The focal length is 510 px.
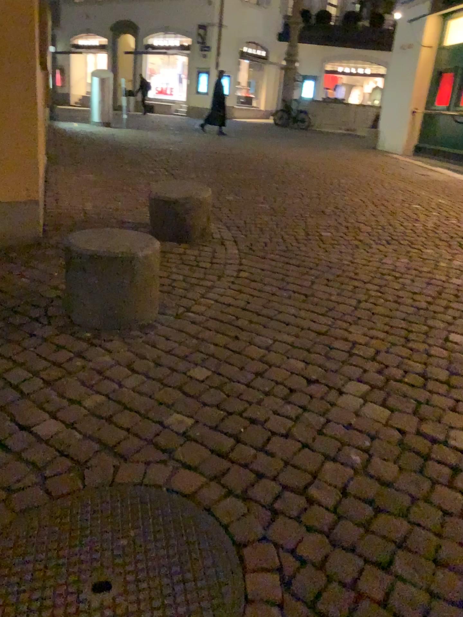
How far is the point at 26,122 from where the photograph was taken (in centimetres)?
336

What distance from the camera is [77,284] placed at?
262 centimetres

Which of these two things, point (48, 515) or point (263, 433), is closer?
point (48, 515)

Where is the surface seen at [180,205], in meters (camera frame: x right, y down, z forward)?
(-0.39, -0.75, 3.96)

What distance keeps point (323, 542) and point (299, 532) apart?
74mm

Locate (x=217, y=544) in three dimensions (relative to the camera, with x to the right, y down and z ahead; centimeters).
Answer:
(-4, 70, 146)

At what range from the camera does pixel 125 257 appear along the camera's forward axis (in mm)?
2602

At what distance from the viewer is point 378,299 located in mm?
3217

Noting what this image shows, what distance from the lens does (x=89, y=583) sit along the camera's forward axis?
4.39 ft

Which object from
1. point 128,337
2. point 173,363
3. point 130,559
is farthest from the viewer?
point 128,337

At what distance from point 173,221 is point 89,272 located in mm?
1402

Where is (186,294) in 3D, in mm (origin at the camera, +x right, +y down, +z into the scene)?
(-281, -48, 3191)

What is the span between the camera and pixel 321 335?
2730 mm

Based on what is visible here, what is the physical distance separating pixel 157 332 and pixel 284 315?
749mm

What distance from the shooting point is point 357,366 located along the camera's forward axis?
243 centimetres

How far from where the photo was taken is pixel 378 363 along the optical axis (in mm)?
2457

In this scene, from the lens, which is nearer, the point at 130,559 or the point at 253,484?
the point at 130,559

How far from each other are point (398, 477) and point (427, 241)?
125 inches

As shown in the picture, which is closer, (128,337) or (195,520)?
(195,520)

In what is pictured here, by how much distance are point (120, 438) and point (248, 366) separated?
0.74 m

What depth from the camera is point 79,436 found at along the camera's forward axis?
1898mm

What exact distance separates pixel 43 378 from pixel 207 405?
75cm

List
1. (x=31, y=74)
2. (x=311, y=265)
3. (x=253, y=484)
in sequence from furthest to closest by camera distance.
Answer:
(x=311, y=265)
(x=31, y=74)
(x=253, y=484)
